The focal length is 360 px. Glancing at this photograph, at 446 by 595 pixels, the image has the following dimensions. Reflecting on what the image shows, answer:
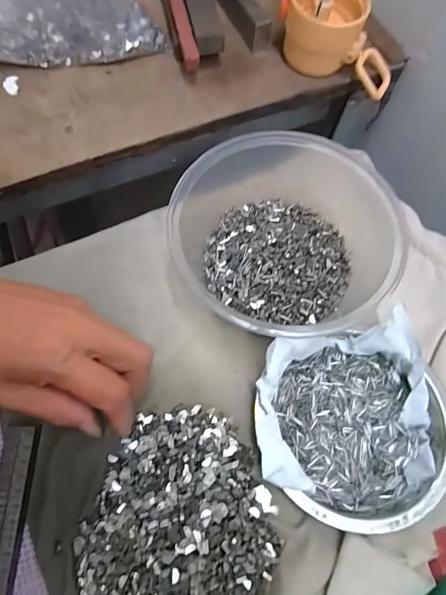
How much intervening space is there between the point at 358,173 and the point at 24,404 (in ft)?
0.827

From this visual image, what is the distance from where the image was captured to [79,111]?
30.5 cm

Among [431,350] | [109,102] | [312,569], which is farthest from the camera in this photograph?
[109,102]

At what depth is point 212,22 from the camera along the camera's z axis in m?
0.343

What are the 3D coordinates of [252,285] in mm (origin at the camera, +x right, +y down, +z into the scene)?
(21, -9, 258)

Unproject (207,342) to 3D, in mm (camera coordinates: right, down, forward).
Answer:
(-11, 32, 261)

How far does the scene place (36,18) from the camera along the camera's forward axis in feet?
1.027

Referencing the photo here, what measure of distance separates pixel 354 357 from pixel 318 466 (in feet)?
0.255

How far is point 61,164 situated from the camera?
284mm

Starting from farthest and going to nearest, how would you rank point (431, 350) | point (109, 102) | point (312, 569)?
point (109, 102) > point (431, 350) > point (312, 569)

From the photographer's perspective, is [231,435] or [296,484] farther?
[231,435]

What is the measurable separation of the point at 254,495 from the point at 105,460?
95mm

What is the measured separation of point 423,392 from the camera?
0.781 ft

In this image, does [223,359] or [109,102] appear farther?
[109,102]

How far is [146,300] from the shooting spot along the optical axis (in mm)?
274

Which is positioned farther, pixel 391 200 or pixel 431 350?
pixel 431 350

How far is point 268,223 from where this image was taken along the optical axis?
267mm

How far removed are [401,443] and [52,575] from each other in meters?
0.225

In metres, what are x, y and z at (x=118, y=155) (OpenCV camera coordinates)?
(-0.086, -0.116, 0.297)

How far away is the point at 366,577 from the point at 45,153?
1.162 ft

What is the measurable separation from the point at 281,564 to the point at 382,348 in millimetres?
142

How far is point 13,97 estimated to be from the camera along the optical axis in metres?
0.307

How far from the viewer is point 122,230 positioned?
302 millimetres
